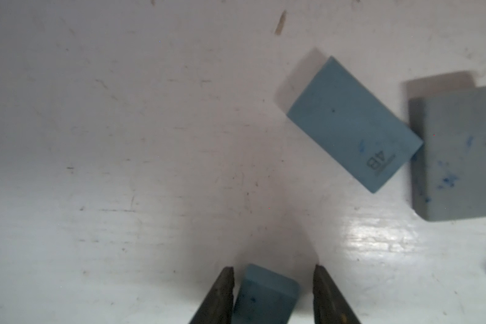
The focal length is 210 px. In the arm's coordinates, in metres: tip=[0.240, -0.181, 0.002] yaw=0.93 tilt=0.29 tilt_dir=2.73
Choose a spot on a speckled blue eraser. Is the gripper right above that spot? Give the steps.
Speckled blue eraser: at (337, 112)
Spot straight below the gripper: (271, 277)
Gap right in the image ≈ 0.024 m
Gap up in the image ≈ 0.069 m
Image right, in the arm's axes = (cos(yaw), sin(yaw)) = (cos(0.93), sin(0.93)) = (0.598, 0.802)
Image up, in the arm's axes = (-sin(yaw), cos(yaw)) = (-0.802, 0.598)
Move = gap right × image right + gap up × image up = 0.024 × (0.598, 0.802) + 0.069 × (-0.802, 0.598) = (-0.041, 0.061) m
Goal = tip + move = (0.240, -0.181) + (-0.041, 0.061) = (0.199, -0.120) m
Length of the move = √((-0.041)² + 0.061²) = 0.073 m
Lined up (within 0.02 m)? 0.073 ≥ 0.02, so no
